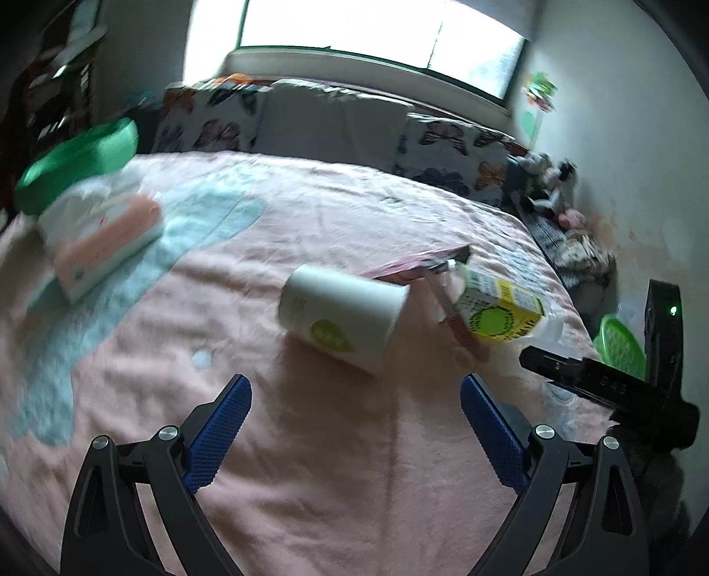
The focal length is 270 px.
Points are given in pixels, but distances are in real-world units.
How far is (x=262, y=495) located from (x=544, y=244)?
1.33 m

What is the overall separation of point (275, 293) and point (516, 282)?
33.5cm

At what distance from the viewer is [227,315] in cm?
22.1

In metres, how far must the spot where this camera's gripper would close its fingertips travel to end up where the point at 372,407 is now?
0.08

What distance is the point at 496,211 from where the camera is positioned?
52.0cm

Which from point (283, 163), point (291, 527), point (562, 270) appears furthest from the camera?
point (562, 270)

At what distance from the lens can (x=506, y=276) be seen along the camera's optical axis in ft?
1.17

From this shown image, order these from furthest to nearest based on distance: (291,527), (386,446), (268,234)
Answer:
1. (268,234)
2. (386,446)
3. (291,527)

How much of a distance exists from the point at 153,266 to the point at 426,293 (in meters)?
0.30

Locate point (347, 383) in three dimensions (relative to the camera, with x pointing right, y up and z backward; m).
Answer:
(-0.005, -0.062, -0.200)

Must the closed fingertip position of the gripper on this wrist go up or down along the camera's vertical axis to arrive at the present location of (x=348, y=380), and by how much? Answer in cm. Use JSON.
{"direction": "down", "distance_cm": 2.5}

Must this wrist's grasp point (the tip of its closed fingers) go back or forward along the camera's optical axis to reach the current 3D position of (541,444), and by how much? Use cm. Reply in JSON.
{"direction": "back", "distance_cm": 7.2}

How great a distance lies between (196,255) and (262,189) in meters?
0.17

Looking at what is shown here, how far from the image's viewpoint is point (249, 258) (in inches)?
10.79

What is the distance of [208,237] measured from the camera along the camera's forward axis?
11.23 inches

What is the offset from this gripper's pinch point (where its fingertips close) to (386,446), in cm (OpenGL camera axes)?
(2.3, -6.8, -4.2)

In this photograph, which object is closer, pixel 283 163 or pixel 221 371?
pixel 221 371

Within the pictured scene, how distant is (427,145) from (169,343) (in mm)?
1136

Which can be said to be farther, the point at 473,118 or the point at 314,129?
the point at 473,118

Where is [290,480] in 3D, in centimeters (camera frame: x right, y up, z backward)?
(-4.0, -11.4, -14.3)

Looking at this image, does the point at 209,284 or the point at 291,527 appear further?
the point at 209,284

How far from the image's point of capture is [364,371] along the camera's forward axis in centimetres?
21.0

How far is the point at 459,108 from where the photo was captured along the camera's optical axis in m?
1.46

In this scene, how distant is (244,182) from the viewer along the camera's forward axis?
0.39 m

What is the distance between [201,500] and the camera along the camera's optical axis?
116 millimetres

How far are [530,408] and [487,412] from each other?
19.4cm

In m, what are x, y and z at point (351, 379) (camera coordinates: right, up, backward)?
(-0.002, -0.060, -0.204)
